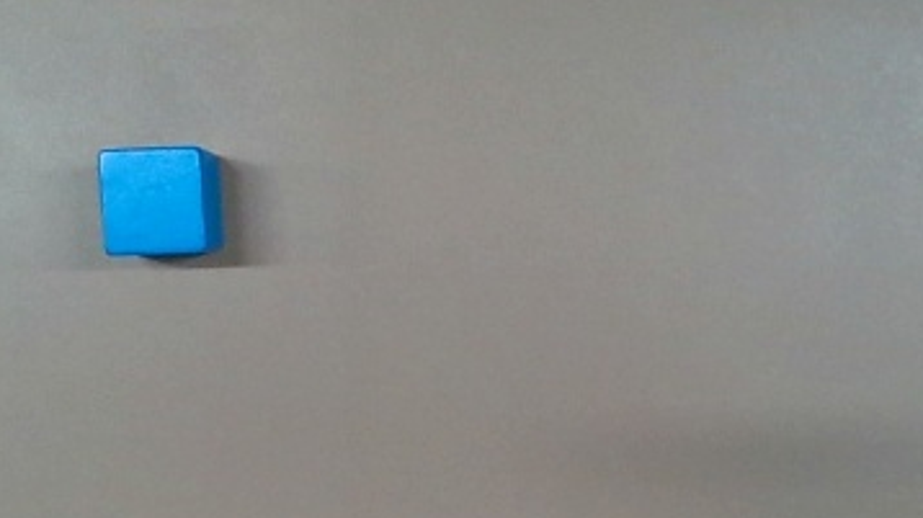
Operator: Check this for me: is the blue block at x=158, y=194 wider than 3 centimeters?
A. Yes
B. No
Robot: A
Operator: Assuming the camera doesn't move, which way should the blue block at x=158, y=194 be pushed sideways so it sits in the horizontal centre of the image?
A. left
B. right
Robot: B
